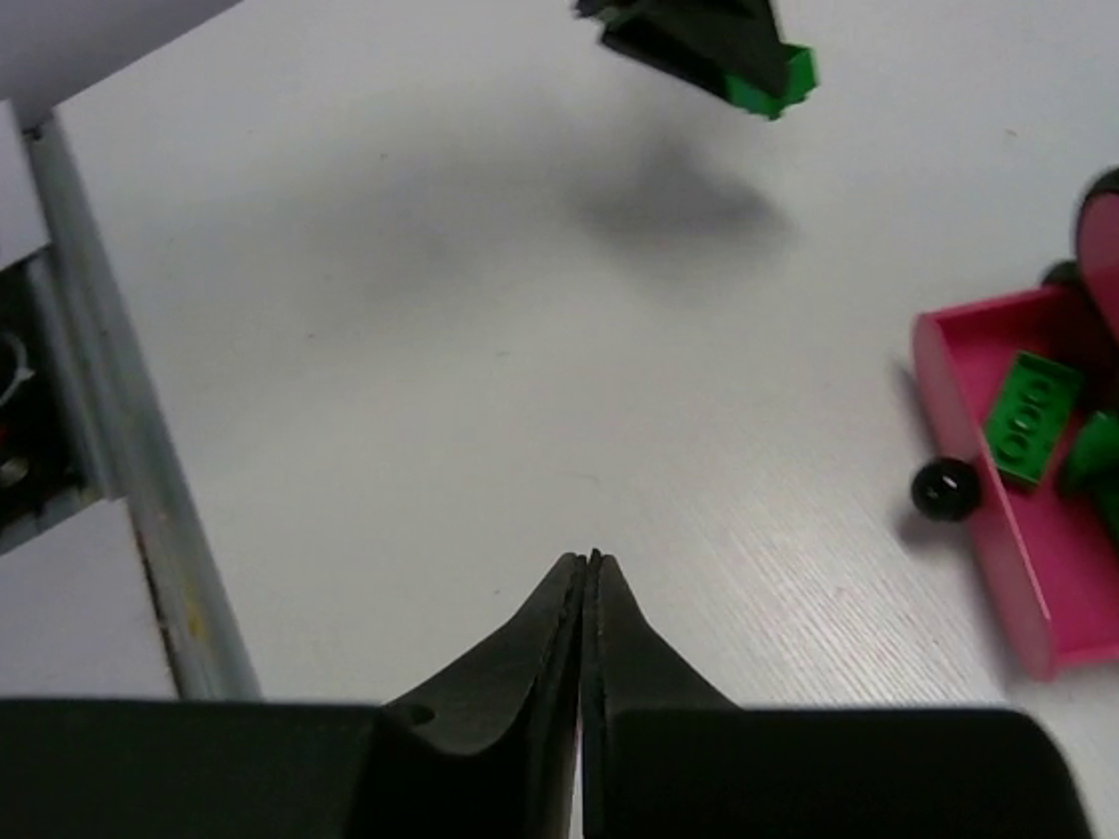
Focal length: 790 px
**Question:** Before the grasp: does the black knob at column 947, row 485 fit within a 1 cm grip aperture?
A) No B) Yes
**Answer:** A) No

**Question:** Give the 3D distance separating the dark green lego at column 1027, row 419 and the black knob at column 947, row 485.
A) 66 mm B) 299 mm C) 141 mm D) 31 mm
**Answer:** A) 66 mm

